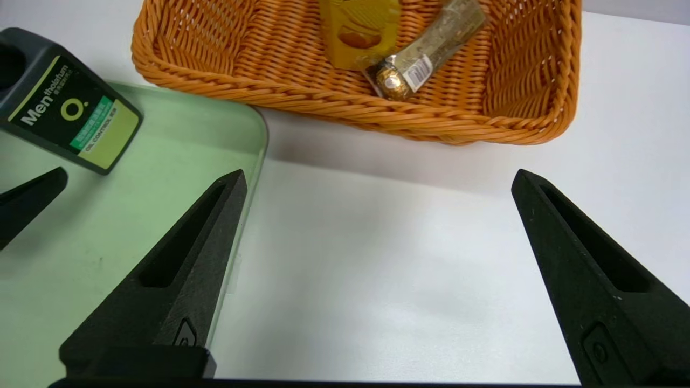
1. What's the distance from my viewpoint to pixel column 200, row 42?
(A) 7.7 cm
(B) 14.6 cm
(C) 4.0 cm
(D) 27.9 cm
(D) 27.9 cm
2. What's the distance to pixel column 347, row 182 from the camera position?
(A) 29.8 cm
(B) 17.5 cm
(A) 29.8 cm
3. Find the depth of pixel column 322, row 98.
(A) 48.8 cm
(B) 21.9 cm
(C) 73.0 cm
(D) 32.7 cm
(B) 21.9 cm
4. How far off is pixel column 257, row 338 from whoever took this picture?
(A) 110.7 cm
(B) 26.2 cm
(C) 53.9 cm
(B) 26.2 cm
